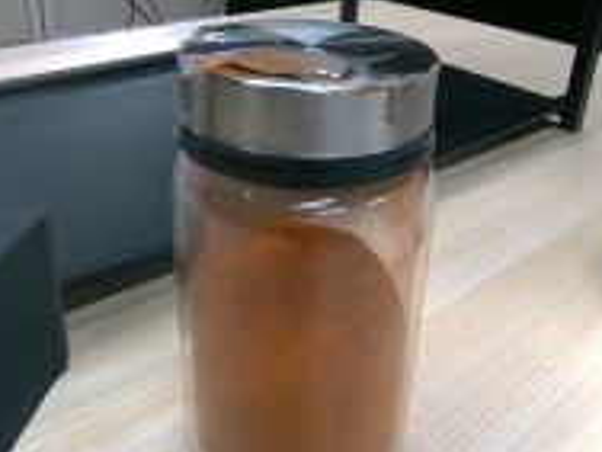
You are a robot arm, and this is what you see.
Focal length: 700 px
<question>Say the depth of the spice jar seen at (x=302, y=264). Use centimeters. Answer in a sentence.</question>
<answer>From where the picture was taken, the spice jar seen at (x=302, y=264) is about 12.9 cm away.</answer>
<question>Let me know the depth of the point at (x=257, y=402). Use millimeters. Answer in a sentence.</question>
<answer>The point at (x=257, y=402) is at a depth of 145 mm.</answer>
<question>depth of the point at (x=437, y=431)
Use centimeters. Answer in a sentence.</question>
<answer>From the lens, the point at (x=437, y=431) is about 18.7 cm away.</answer>
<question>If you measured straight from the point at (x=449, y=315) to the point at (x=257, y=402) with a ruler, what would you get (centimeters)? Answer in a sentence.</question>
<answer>Going straight from the point at (x=449, y=315) to the point at (x=257, y=402) covers 10.5 cm.</answer>
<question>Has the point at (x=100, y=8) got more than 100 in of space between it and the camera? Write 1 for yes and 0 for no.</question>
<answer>0</answer>
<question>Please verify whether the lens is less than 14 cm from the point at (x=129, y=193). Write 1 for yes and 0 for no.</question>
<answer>0</answer>
